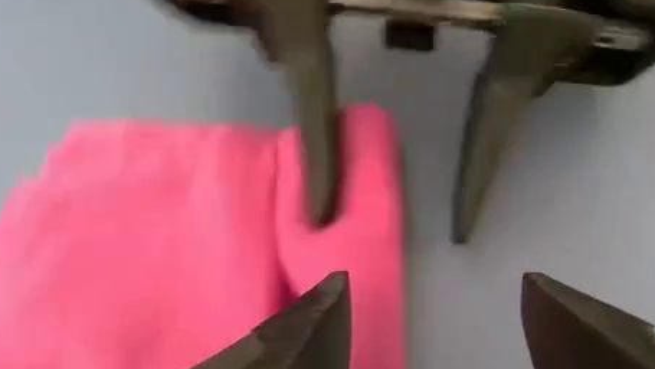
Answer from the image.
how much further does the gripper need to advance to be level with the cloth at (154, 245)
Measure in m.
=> Looks like 0.058 m.
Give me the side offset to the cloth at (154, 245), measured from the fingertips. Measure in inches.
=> Best guess: 3.9 in left.
